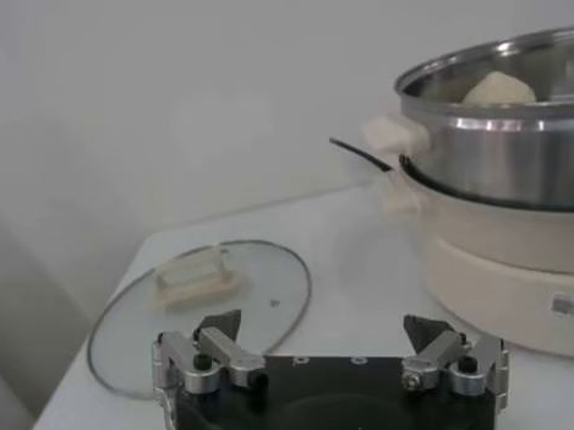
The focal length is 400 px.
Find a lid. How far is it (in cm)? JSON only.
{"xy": [255, 282], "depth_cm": 51.3}
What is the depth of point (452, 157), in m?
0.30
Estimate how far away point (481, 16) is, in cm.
59.2
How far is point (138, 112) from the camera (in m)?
0.63
